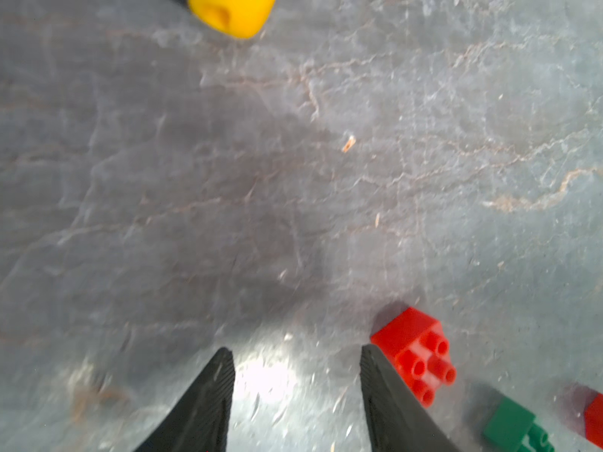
How far into the scene is the spot at <61, 382>, counting from the camera? No need to be exact. Write numbers in words.
Answer:
Eighty-five millimetres
What's the distance from my viewpoint to the red brick at pixel <416, 351>? No need to be exact. Write numbers in words.
Answer:
One hundred twenty-seven millimetres
What is the direct line distance between the spot at <490, 243> and the red brick at pixel <416, 351>? No need to be exact. Write numbers in words.
Answer:
Ninety-six millimetres
quick q: the spot at <267, 319> under 300 millimetres from the cam? Answer yes or no.
Answer:
Yes
Could you estimate how far the spot at <92, 320> is from the camera? No need to be exact. Write numbers in words.
Answer:
Eighty-seven millimetres
